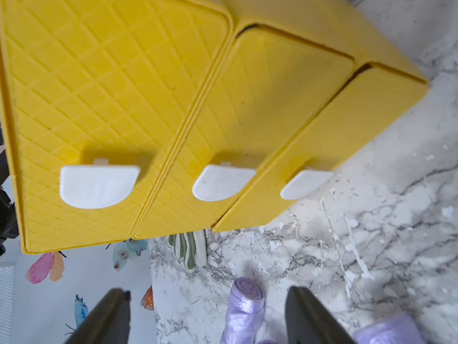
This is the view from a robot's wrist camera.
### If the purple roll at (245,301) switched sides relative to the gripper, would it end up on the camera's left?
Yes

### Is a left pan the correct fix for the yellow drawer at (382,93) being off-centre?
No

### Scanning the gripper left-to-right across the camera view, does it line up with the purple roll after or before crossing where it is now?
After

